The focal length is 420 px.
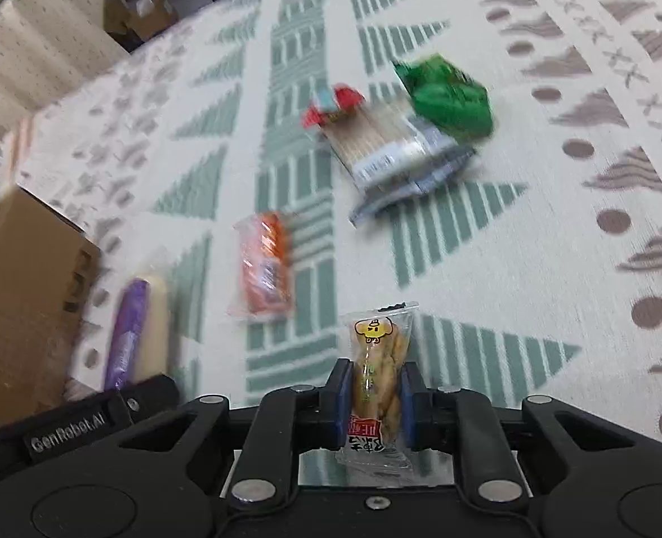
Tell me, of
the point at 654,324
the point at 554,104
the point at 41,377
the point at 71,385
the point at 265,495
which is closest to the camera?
the point at 265,495

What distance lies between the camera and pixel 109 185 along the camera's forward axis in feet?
1.195

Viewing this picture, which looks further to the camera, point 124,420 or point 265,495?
point 124,420

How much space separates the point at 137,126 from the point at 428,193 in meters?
0.341

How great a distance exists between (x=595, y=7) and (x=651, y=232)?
0.641 ft

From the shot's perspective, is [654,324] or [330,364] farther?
[330,364]

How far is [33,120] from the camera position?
2.024 ft

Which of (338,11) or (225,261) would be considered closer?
(225,261)

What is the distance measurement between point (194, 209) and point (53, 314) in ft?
0.431

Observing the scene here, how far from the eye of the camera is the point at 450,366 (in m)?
0.163

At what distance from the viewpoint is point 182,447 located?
2.78 inches

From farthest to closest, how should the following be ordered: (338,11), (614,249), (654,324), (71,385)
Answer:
(338,11), (71,385), (614,249), (654,324)

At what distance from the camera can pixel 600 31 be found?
0.206m

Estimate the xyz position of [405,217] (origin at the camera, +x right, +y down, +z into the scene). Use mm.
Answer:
(37, -26, 206)

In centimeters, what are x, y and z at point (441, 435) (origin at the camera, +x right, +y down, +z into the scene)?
(2.4, 3.8, 8.8)

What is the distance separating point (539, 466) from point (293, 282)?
0.534ft

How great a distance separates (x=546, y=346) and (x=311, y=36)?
0.319 m

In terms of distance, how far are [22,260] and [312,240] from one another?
20.7 cm

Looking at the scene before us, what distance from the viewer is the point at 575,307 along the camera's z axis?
0.151m

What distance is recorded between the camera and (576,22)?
0.218 m

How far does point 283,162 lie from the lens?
265 millimetres

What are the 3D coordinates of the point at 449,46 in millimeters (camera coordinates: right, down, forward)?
(78, -154, 253)

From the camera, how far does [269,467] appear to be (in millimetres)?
64
